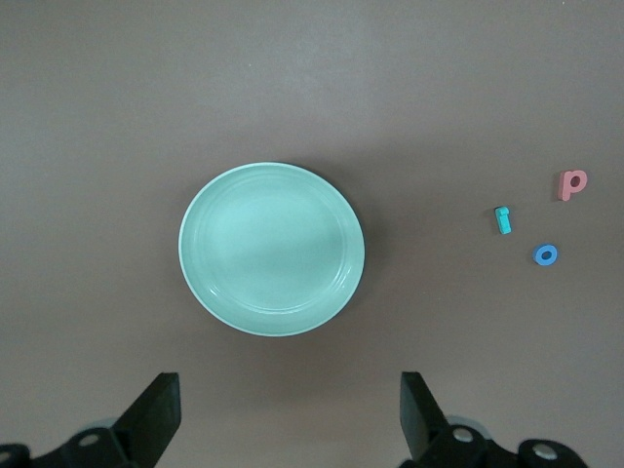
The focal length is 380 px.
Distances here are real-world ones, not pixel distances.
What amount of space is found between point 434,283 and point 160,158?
13.19 inches

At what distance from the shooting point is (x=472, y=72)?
37.0 centimetres

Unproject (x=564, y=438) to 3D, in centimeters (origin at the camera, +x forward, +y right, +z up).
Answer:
(51.3, 34.1, -27.4)

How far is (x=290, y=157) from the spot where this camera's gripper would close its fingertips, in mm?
276

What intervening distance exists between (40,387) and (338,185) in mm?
467

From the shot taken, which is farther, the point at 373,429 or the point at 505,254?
the point at 373,429

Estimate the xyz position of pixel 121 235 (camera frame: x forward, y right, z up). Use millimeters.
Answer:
(425, -219, 3)

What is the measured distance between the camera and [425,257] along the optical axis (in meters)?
0.431

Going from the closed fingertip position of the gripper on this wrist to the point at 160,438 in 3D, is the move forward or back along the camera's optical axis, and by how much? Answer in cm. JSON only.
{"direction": "back", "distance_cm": 3.2}

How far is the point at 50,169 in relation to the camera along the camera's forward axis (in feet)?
1.318

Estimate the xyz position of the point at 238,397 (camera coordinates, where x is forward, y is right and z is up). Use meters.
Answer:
(0.493, -0.100, -0.209)

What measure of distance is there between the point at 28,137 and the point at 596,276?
647 millimetres

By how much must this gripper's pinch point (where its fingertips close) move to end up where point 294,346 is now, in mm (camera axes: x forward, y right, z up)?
(304, -15, -72)

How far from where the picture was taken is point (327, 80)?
373 mm

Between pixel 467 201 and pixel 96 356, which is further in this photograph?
pixel 96 356

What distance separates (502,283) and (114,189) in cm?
45.1

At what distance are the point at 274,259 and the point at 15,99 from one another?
0.310m

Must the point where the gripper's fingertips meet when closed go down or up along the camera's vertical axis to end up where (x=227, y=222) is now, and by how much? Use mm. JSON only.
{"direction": "up", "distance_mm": 79}

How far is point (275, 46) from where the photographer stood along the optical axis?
1.194ft

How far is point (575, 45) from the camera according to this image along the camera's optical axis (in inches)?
14.25

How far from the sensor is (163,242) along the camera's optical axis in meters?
0.427

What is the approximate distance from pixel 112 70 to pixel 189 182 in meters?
0.130

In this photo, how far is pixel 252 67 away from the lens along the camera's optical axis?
1.214 feet

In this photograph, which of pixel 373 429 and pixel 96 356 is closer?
pixel 96 356

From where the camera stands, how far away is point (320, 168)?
0.400 m
